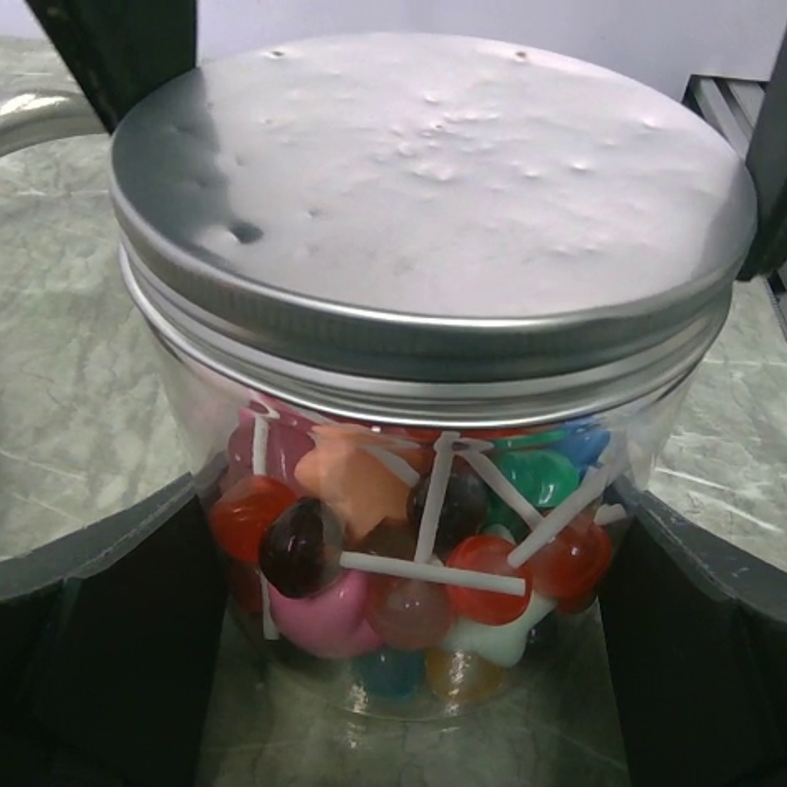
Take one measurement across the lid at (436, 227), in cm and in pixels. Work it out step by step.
True size ≈ 6.7 cm
Endpoints: (116, 211), (748, 243)
Size in the image = √((748 − 116)² + (243 − 211)²) = 633 px
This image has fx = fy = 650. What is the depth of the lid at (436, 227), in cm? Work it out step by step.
Distance = focal length × true size ÷ size in the image = 650 × 6.7 ÷ 633 = 6.9 cm
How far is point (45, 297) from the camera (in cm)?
21.2
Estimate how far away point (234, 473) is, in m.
0.09
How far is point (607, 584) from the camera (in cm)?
12.6
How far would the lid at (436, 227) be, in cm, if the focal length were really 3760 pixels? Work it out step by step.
Distance = focal length × true size ÷ size in the image = 3760 × 6.7 ÷ 633 = 39.8 cm
